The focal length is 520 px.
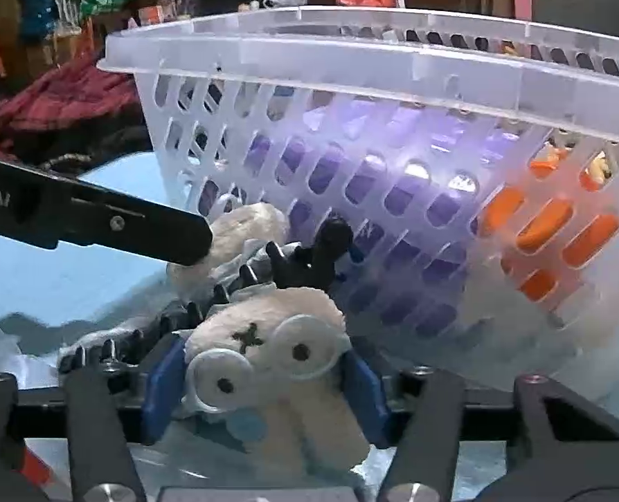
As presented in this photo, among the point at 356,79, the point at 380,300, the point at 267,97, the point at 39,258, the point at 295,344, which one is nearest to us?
the point at 295,344

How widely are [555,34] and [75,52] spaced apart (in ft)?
9.71

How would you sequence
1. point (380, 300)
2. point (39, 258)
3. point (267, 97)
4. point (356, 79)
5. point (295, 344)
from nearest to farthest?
point (295, 344) → point (356, 79) → point (267, 97) → point (380, 300) → point (39, 258)

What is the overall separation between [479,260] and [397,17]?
20.3cm

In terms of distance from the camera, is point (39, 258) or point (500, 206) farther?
point (39, 258)

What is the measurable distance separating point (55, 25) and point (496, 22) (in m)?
3.08

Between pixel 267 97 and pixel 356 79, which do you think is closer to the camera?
pixel 356 79

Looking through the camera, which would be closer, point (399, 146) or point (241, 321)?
point (241, 321)

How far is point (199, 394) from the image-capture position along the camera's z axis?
0.12m

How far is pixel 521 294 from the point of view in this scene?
16.7 cm

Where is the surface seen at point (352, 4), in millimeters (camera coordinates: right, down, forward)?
(211, -1125, 2176)

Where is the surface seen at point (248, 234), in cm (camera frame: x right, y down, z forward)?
(-2.2, -0.6, 18.6)

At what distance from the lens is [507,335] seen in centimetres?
17.7

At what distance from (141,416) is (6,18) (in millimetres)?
3661

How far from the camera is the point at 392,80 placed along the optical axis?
0.459 ft

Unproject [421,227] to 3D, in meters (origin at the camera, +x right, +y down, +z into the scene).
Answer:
(0.039, -0.008, 0.176)

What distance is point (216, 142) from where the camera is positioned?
0.688ft

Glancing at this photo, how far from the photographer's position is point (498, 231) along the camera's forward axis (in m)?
0.16

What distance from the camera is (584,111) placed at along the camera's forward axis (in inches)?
4.48

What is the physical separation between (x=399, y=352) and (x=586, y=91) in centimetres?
13.1

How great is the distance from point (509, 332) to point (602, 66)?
17.1cm

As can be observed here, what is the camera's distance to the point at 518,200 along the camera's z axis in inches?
5.93

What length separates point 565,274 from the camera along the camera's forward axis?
0.15 meters
